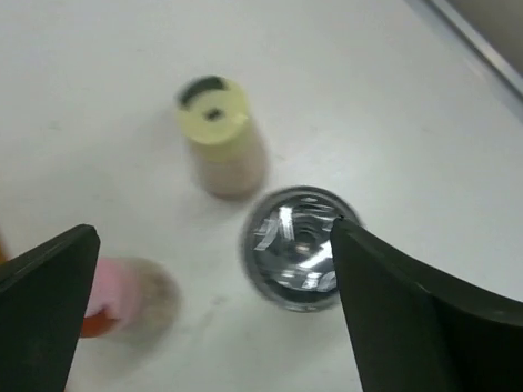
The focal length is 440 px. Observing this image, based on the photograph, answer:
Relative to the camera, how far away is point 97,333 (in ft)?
0.806

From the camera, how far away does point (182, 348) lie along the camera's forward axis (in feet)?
1.104

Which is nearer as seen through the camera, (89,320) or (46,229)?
(89,320)

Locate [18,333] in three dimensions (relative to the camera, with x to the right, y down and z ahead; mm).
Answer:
(-53, 30, 92)

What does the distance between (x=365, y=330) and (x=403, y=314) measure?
28mm

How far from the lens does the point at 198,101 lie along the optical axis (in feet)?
0.883

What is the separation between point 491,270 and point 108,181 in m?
0.314

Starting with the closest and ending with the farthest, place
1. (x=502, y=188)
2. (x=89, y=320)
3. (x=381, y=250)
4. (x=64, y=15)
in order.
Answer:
(x=381, y=250) → (x=89, y=320) → (x=502, y=188) → (x=64, y=15)

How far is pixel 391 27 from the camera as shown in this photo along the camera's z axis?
0.396 metres

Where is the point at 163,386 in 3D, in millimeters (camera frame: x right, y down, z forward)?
(-74, 144, 330)

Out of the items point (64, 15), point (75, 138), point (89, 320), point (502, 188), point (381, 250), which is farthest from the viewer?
point (64, 15)

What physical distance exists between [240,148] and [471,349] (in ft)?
0.746

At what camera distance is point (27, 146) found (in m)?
0.386

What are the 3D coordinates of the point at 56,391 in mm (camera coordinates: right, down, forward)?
(-54, 52, 112)

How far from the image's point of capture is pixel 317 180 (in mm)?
364

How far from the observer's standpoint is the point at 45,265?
0.105 m

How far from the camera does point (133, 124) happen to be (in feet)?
1.264

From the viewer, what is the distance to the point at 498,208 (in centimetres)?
35.0

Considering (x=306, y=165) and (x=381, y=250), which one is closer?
(x=381, y=250)

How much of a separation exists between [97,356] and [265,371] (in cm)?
13.2

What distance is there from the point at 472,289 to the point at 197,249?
0.281 m

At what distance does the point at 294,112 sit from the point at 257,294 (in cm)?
15.6
